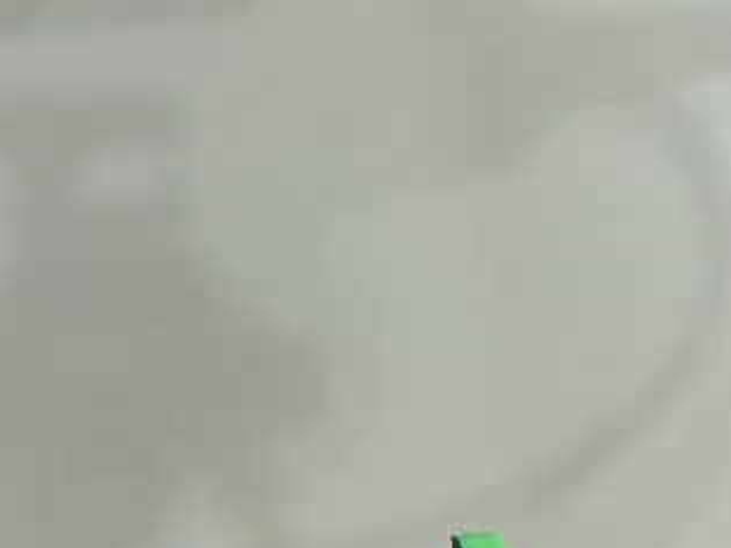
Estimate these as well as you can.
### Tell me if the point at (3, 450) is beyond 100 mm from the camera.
Yes.

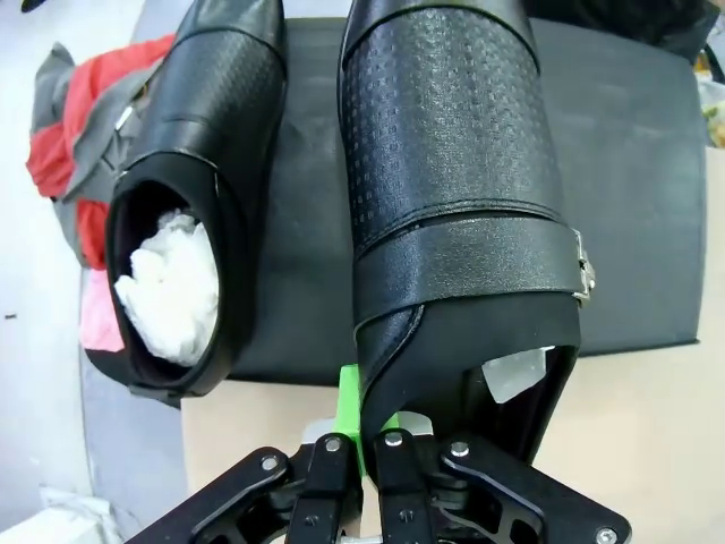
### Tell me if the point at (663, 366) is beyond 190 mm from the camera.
Yes.

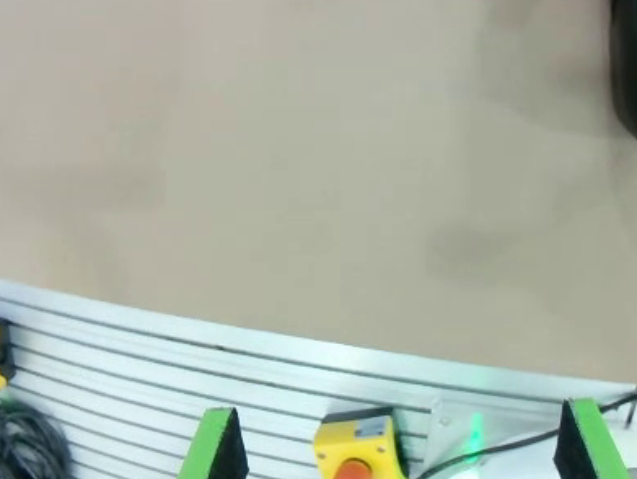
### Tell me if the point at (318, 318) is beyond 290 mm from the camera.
Yes.

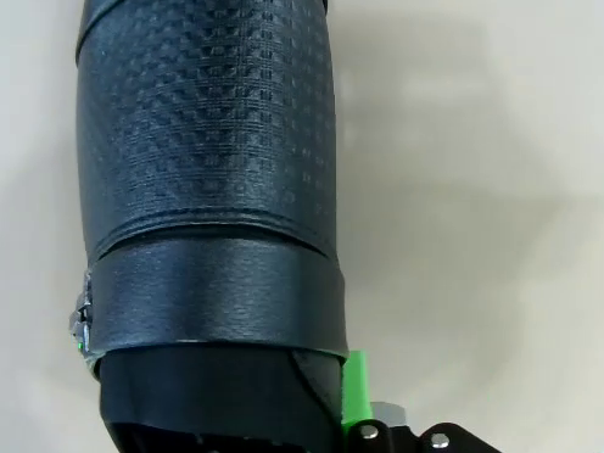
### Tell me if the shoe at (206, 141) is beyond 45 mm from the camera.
Yes.

